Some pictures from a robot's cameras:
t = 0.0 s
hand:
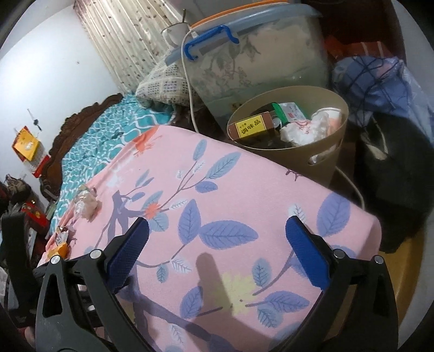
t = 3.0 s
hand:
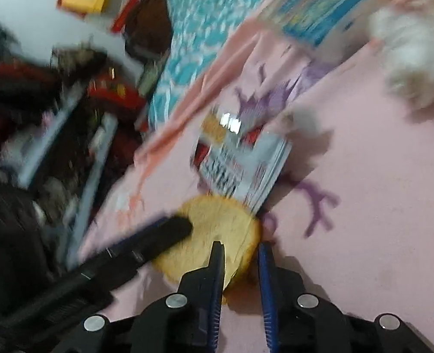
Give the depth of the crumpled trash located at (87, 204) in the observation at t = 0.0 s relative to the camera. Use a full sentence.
The crumpled trash located at (87, 204) in the observation at t = 0.0 s appears at a camera distance of 28.3 cm.

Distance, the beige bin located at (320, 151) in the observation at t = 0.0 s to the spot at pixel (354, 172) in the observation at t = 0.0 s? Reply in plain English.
Straight-line distance, the beige bin located at (320, 151) in the observation at t = 0.0 s to the spot at pixel (354, 172) in the observation at t = 0.0 s: 25.4 cm.

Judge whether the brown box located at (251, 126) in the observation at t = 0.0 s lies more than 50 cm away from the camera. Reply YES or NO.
NO

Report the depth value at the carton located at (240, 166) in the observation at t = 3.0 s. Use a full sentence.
Seen from the camera, the carton located at (240, 166) in the observation at t = 3.0 s lies at a depth of 16.2 cm.

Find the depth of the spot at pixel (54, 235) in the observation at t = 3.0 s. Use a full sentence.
As far as I can tell, the spot at pixel (54, 235) in the observation at t = 3.0 s is 112.1 cm from the camera.

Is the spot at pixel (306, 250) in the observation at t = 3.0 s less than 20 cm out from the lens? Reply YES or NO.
YES

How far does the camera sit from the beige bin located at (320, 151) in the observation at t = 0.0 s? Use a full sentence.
The camera is separated from the beige bin located at (320, 151) in the observation at t = 0.0 s by 18.5 cm.

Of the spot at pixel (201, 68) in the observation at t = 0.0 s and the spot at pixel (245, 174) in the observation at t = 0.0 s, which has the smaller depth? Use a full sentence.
Comparing how far the spot at pixel (201, 68) in the observation at t = 0.0 s and the spot at pixel (245, 174) in the observation at t = 0.0 s are from the camera, the nearer is the spot at pixel (245, 174) in the observation at t = 0.0 s.

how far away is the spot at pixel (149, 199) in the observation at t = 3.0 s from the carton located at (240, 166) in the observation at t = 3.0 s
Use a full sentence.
The distance from the carton located at (240, 166) in the observation at t = 3.0 s to the spot at pixel (149, 199) in the observation at t = 3.0 s is 22.7 cm.

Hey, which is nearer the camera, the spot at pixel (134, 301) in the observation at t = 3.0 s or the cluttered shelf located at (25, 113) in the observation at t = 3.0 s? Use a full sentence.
In the depth comparison of the spot at pixel (134, 301) in the observation at t = 3.0 s and the cluttered shelf located at (25, 113) in the observation at t = 3.0 s, the closer one is the spot at pixel (134, 301) in the observation at t = 3.0 s.

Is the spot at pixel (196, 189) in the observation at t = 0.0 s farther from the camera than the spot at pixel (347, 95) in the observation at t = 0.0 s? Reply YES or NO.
NO

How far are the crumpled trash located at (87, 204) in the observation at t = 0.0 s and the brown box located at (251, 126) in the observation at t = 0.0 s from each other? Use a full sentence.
A string stretched from the crumpled trash located at (87, 204) in the observation at t = 0.0 s to the brown box located at (251, 126) in the observation at t = 0.0 s would measure 36.4 cm.

